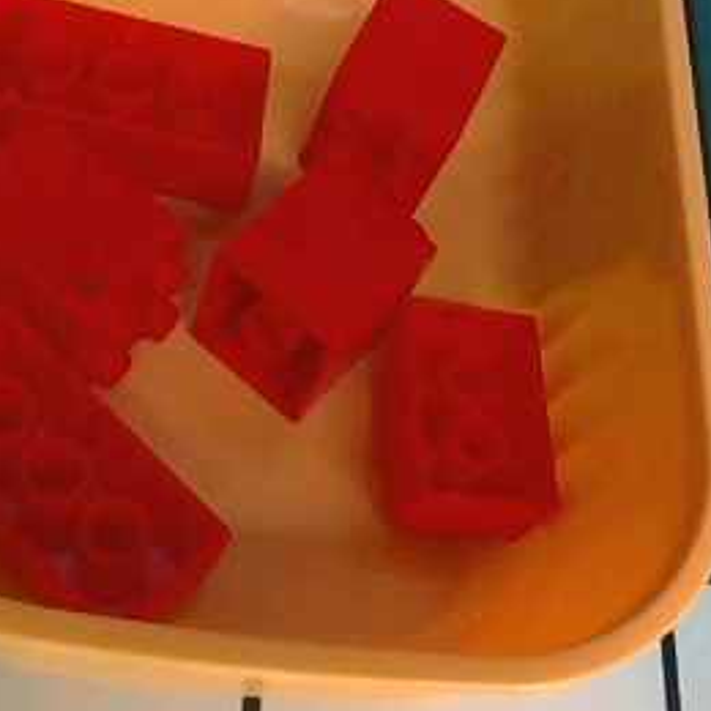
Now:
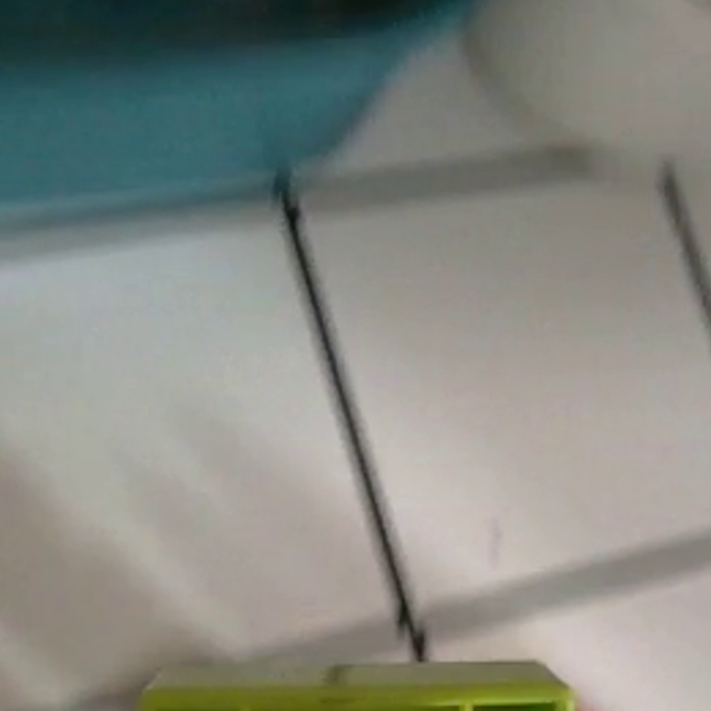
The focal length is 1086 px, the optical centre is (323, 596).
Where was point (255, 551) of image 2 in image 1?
out of view
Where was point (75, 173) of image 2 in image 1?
out of view
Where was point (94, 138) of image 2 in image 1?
out of view
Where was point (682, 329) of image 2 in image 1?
out of view
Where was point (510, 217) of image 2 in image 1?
out of view
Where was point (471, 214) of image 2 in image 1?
out of view
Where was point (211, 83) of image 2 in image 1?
out of view
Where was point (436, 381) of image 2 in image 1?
out of view
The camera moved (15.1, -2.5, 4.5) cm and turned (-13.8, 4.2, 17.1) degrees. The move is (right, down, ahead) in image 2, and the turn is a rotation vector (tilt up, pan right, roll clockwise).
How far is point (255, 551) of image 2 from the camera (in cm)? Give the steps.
In image 1: out of view, so can't triangulate
Depth ~ 22.6 cm
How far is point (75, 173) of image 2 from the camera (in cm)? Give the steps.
In image 1: out of view, so can't triangulate
Depth ~ 19.9 cm
